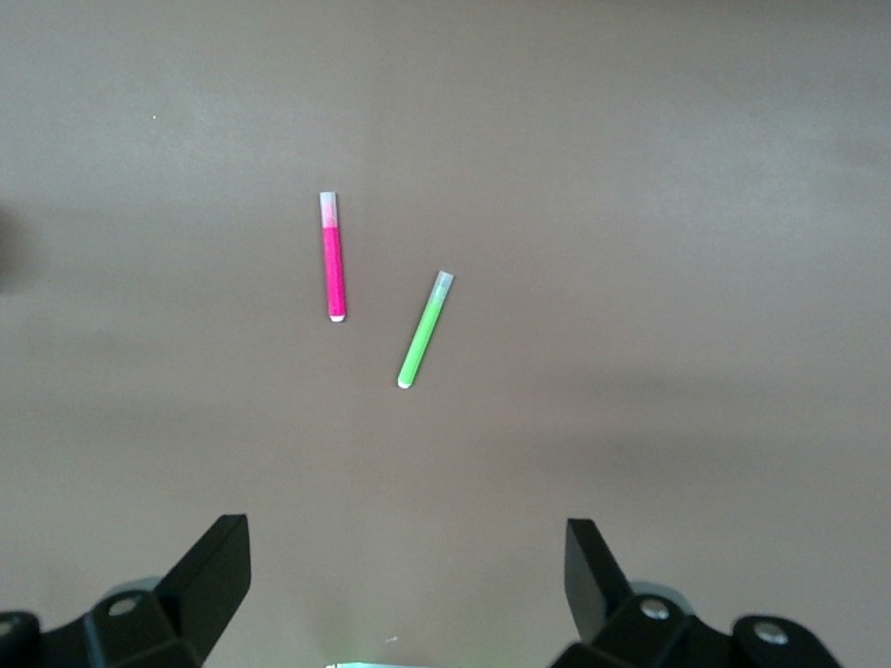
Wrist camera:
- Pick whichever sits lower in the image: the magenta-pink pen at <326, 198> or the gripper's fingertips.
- In the image, the gripper's fingertips appear lower than the magenta-pink pen at <326, 198>.
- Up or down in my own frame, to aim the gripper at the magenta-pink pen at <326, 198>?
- You'd move up.
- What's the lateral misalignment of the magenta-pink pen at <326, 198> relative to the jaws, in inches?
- Just about 4.3 in to the left.
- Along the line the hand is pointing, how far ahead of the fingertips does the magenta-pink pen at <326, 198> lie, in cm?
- Looks like 40.6 cm.
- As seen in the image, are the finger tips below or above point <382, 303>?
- In the image, the finger tips are below point <382, 303>.
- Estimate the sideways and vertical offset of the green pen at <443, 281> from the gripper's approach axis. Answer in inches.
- You'd move 0.3 in to the right and 2.7 in up.
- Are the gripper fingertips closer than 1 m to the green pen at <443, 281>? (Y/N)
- Y.
